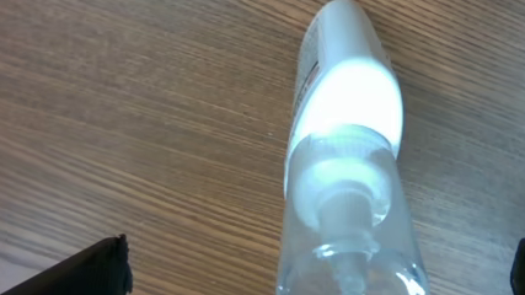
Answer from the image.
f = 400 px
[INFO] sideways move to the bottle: 0.7 cm to the right
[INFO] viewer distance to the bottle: 7.8 cm
